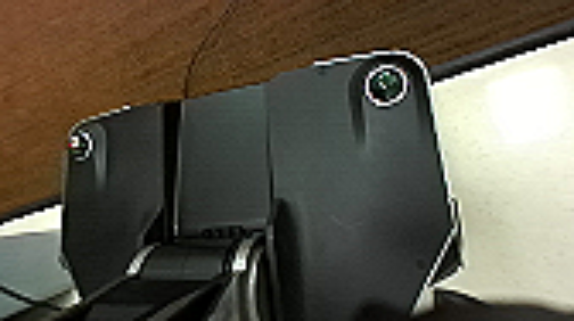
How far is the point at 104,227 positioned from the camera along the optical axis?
52.9 centimetres

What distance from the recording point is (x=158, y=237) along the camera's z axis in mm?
495

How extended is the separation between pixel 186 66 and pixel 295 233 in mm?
601

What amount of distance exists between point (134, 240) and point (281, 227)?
0.258 metres

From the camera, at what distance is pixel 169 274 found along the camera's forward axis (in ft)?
1.216

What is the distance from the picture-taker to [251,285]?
35.8 centimetres

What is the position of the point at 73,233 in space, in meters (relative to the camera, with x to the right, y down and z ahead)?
(-0.381, 0.132, 0.551)

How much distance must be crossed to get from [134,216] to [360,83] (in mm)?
414

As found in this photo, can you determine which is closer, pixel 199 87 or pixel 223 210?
pixel 223 210

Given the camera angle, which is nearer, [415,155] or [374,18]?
[415,155]

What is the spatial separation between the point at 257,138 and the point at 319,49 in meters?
0.340

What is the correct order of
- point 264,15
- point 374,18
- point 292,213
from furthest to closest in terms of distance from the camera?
point 264,15, point 374,18, point 292,213

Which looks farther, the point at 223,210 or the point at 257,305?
the point at 223,210

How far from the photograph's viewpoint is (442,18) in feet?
2.030

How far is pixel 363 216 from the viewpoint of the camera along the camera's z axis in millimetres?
403

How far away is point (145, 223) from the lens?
0.503m

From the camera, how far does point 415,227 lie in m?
0.386

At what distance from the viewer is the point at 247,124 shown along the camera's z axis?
0.466m

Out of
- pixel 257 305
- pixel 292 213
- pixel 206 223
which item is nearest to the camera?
pixel 257 305

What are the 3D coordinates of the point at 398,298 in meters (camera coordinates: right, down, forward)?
(0.139, 0.173, 0.383)

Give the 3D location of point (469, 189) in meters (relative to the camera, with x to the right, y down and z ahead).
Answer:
(0.364, 0.058, 0.612)

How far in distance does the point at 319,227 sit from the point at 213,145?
0.210 m

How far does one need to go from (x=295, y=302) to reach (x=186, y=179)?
0.257m
